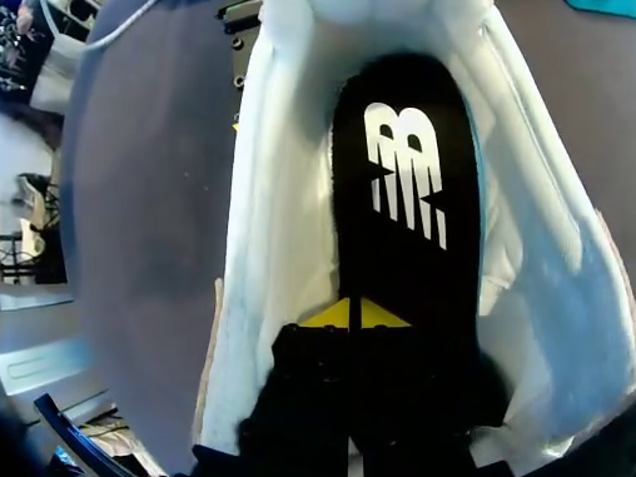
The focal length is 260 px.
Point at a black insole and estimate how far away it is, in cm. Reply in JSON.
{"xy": [410, 251], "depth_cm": 10.0}
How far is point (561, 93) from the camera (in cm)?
13.3
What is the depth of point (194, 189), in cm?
15.0
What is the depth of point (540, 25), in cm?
13.8
